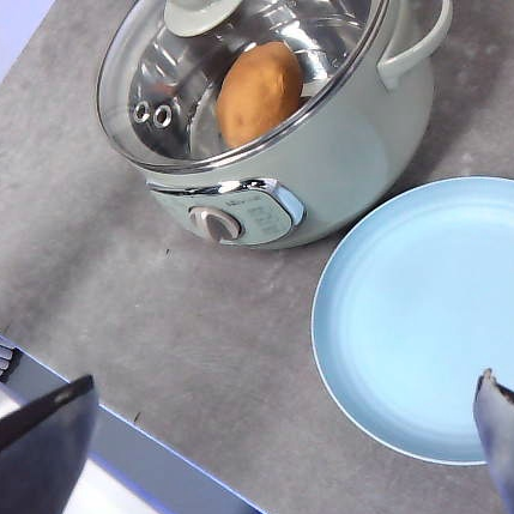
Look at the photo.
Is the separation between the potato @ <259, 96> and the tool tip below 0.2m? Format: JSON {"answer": false}
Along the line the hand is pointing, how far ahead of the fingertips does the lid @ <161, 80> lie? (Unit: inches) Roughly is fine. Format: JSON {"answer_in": 15}
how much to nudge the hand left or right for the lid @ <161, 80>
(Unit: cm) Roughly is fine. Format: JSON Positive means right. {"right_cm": -11}
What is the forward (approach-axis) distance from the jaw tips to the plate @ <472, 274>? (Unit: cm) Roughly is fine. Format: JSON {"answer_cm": 24}
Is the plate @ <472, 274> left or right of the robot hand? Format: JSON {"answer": "right"}
